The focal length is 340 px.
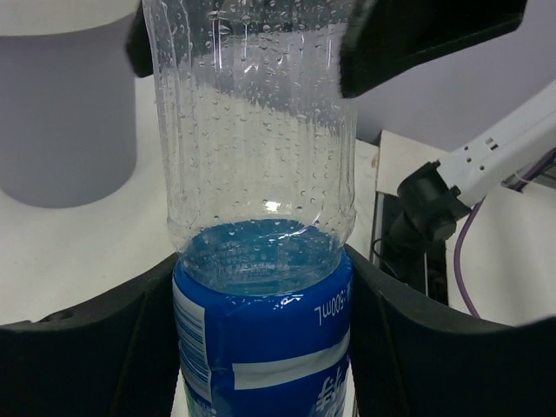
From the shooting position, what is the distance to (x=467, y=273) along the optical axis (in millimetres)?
551

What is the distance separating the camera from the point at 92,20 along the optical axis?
0.294 m

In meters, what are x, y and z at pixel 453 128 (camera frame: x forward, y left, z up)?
(0.700, -0.353, 0.173)

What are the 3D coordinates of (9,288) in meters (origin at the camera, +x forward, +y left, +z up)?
(0.381, 0.313, -0.088)

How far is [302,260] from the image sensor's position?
0.346ft

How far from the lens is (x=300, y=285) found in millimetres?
101

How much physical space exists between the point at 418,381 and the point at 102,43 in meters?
0.381

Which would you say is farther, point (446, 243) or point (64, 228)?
point (446, 243)

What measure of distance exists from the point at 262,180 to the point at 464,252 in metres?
0.579

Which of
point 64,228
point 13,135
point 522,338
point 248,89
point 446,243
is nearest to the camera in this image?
point 522,338

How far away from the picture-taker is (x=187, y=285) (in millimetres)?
105

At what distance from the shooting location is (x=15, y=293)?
0.379 m

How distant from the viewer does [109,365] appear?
0.073 metres

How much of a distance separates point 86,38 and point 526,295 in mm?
694

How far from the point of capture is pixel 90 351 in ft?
0.216

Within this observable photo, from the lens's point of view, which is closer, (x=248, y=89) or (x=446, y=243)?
(x=248, y=89)

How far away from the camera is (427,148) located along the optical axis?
736 millimetres

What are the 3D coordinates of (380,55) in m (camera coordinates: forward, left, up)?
(0.082, -0.023, 0.038)

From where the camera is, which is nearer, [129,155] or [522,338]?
[522,338]

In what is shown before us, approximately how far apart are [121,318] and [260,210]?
1.88 inches

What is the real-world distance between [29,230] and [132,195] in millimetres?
132

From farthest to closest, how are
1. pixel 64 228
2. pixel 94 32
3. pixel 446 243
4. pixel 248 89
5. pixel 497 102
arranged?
pixel 497 102 > pixel 446 243 > pixel 64 228 > pixel 94 32 > pixel 248 89

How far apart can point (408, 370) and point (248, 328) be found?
0.137 feet
